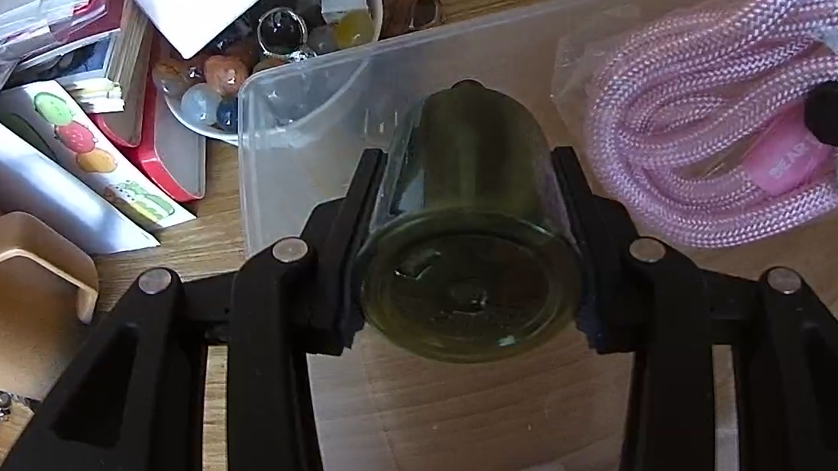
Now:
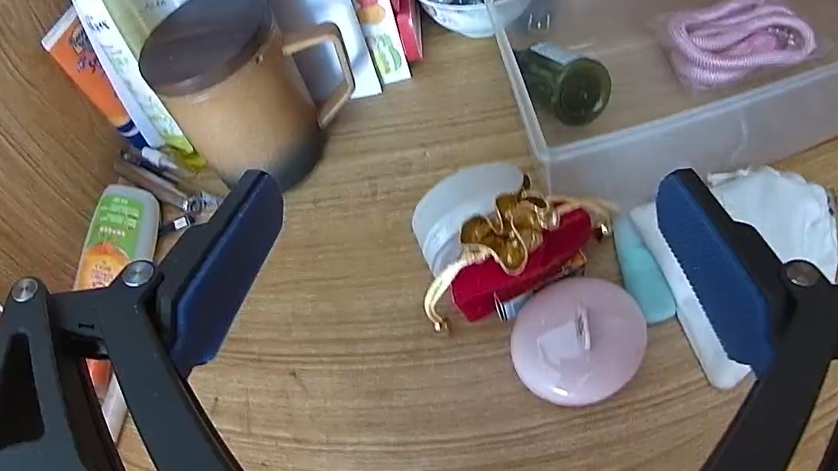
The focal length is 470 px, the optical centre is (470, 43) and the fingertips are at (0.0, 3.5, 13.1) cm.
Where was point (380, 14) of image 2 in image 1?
[108, 160]
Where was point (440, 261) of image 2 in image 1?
out of view
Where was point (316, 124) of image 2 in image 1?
[76, 320]
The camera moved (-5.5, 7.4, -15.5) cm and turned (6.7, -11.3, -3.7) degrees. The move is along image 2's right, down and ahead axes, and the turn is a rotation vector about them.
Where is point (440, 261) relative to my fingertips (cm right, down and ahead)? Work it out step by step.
In image 1: out of view, so can't triangulate
Depth ≈ 19.3 cm
Right of the camera ≈ -1.3 cm
Down from the camera ≈ 9.7 cm
Offset = (right, down, depth) - fingertips = (-1.3, 9.7, 19.3) - (0.0, 3.5, 13.1) = (-1.3, 6.2, 6.2) cm
Would closing now pinch that exact spot? no
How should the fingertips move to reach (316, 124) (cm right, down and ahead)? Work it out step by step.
In image 1: (76, 320)
Lens distortion: too large to triangulate
Depth ≈ 29.3 cm
Right of the camera ≈ -10.1 cm
Down from the camera ≈ 5.3 cm
Offset = (right, down, depth) - fingertips = (-10.1, 5.3, 29.3) - (0.0, 3.5, 13.1) = (-10.1, 1.8, 16.2) cm
Would closing now pinch that exact spot? no
